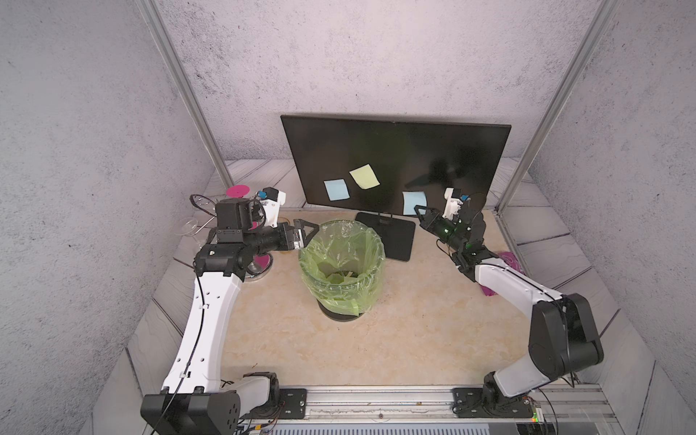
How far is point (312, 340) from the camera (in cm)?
86.3
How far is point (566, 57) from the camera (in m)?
0.813
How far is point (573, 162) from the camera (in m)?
0.850
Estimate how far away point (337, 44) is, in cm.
79.1
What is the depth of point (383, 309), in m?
0.932
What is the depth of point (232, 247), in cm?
49.0
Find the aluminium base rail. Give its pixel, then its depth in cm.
(593, 401), 75.8 cm
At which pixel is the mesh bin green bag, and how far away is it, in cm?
(341, 260), 89.2 cm
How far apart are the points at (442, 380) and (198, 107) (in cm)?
114.2
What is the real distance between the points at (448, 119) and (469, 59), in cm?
18.3
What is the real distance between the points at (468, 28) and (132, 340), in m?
1.194
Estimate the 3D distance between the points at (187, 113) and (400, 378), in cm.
106.8
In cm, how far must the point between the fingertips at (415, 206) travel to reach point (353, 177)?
22.0
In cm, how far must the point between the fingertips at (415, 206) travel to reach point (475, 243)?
22.4
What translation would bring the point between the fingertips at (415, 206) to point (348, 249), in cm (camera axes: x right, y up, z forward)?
-20.7, -13.6, 3.3
